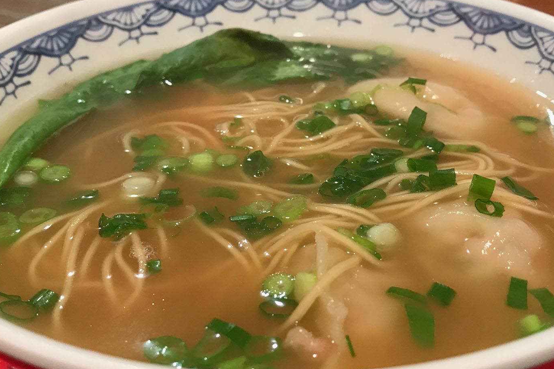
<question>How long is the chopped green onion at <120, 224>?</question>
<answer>~0.5in</answer>
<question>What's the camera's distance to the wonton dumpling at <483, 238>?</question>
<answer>~8.1in</answer>
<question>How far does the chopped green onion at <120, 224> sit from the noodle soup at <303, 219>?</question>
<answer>~2.0in</answer>
